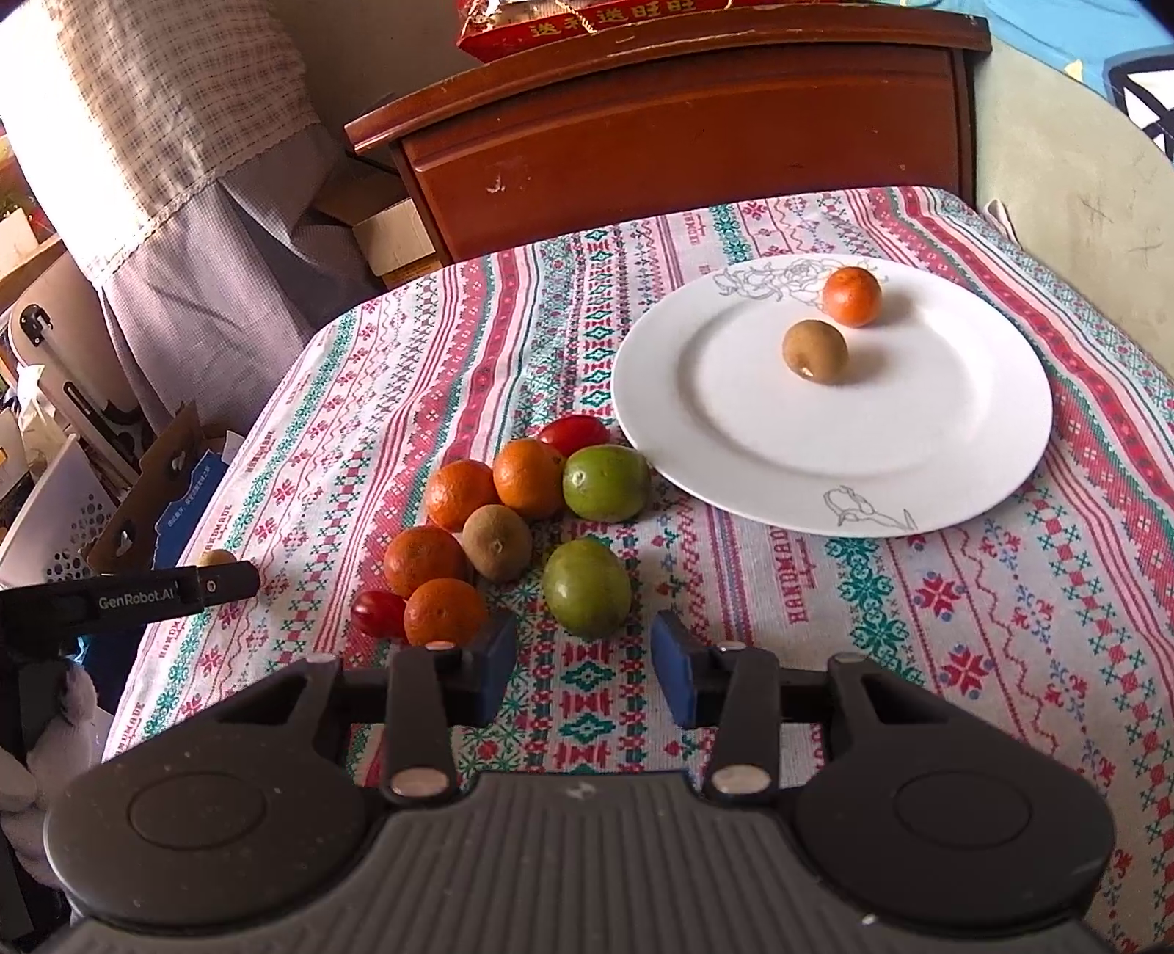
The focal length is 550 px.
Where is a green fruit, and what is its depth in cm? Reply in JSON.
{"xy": [585, 577], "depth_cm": 16.8}
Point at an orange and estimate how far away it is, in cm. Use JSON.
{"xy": [458, 488], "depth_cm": 21.2}
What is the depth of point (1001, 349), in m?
0.191
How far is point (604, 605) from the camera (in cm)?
16.5
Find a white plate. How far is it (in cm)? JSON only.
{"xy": [935, 425], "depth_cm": 18.6}
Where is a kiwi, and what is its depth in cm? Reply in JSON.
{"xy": [495, 538], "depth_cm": 19.6}
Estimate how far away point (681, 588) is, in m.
0.180
